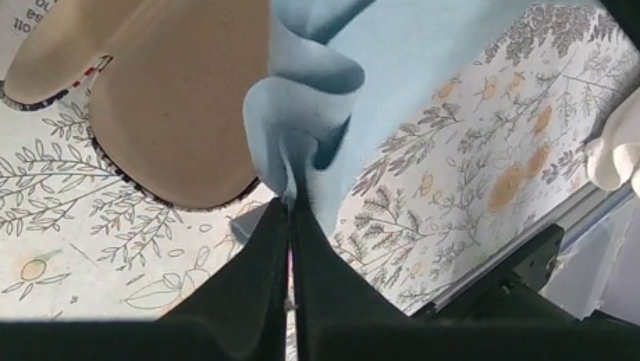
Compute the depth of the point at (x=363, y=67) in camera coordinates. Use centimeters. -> 13.0 cm.
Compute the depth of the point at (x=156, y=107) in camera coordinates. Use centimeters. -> 18.1 cm.
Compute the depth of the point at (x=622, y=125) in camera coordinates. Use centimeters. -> 49.8 cm.
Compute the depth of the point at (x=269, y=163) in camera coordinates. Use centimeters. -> 13.8 cm.
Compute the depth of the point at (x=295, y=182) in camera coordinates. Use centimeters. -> 14.0 cm.
